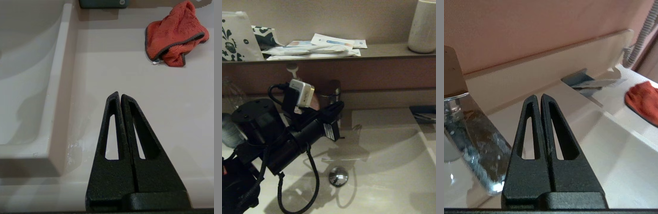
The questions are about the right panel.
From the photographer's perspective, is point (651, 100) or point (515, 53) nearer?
point (515, 53)

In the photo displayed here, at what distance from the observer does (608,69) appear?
2.148ft

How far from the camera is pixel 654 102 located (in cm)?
53.3

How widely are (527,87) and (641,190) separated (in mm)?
292

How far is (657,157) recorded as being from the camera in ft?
1.245

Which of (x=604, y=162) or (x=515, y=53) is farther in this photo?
(x=604, y=162)

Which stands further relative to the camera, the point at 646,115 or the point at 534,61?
the point at 646,115

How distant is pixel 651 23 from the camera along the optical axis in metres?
0.507

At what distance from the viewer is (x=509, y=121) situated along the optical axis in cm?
35.4

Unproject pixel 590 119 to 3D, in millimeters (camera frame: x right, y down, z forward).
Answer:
(77, 25, 401)

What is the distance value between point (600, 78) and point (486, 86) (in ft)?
1.310

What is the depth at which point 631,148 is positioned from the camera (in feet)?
1.299

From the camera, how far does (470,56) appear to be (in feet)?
0.879

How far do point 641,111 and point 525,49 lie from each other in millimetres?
358

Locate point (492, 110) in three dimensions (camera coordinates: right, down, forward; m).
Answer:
(-0.114, 0.006, 0.358)

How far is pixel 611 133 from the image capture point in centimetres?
40.8

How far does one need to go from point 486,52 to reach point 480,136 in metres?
0.170

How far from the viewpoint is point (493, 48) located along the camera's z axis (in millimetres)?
291

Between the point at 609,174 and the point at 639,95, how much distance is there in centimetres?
24.0

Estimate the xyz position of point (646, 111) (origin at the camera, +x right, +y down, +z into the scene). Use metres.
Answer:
(0.237, 0.013, 0.532)

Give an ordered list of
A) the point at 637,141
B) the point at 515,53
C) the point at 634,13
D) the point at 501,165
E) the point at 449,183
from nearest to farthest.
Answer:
the point at 501,165, the point at 449,183, the point at 515,53, the point at 637,141, the point at 634,13

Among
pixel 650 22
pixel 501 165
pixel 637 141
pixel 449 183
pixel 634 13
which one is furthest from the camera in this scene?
pixel 634 13

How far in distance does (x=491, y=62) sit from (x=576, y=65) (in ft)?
0.797
